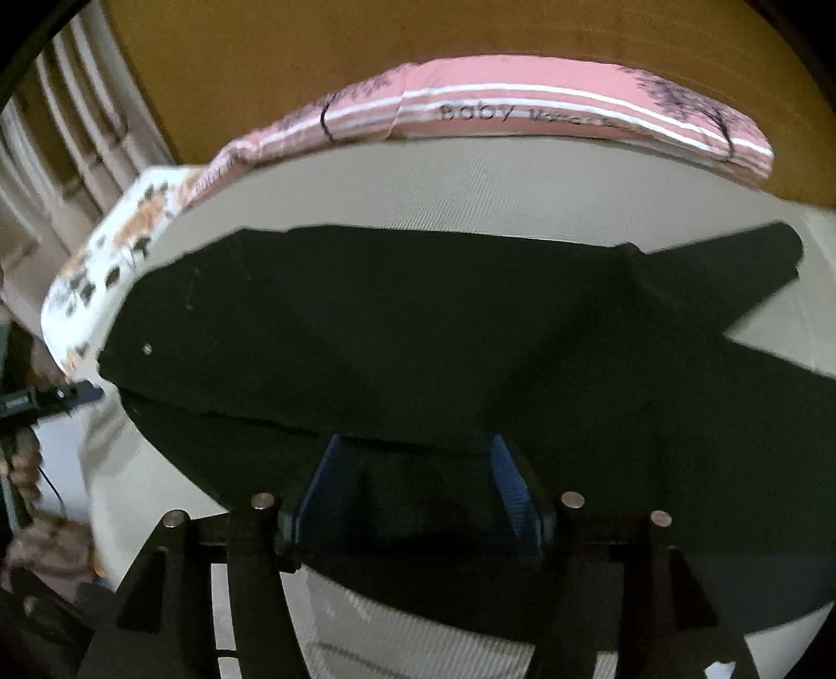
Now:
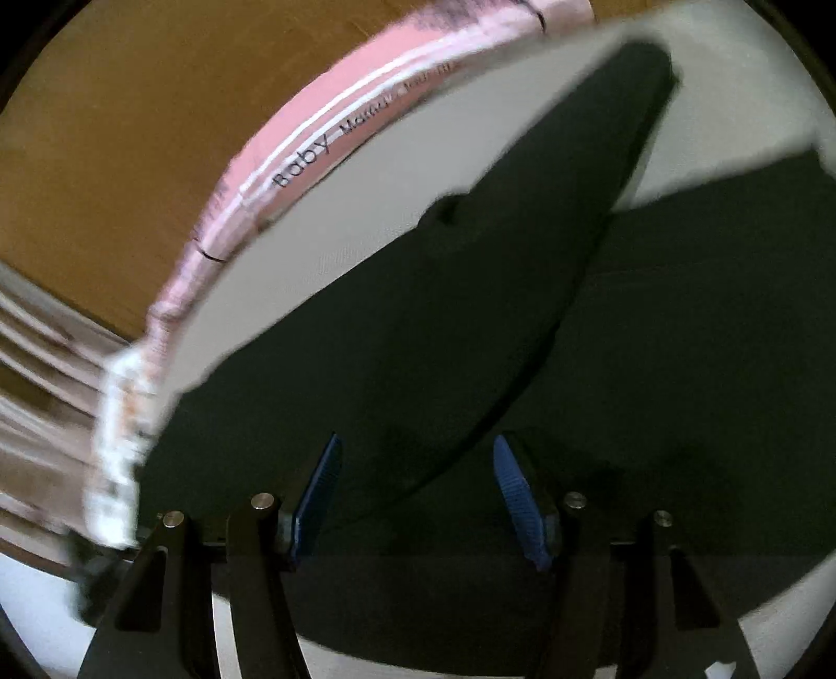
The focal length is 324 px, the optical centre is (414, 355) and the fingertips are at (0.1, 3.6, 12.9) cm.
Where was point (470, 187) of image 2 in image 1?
[647, 251]
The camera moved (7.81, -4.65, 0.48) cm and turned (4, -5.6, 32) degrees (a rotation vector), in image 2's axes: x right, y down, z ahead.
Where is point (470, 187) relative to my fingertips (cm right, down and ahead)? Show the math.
Match in image 1: (647, 251)
Lens distortion: too large to triangulate
Depth ≈ 17.9 cm
Right of the camera ≈ 3.4 cm
Down from the camera ≈ -10.4 cm
Offset = (right, down, depth) − fingertips = (3.4, -10.4, 17.9) − (0.1, 3.6, 12.9) = (3.3, -14.0, 5.0) cm
If I closed now, would that point be between the fingertips? no
